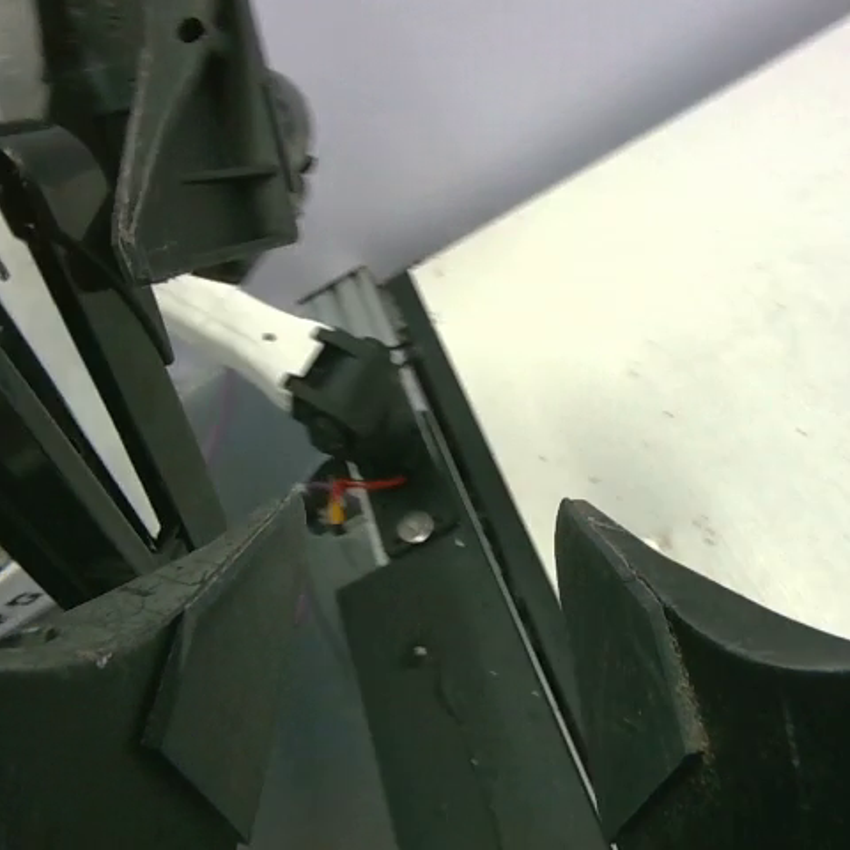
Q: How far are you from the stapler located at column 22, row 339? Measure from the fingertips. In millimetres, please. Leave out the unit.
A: 91
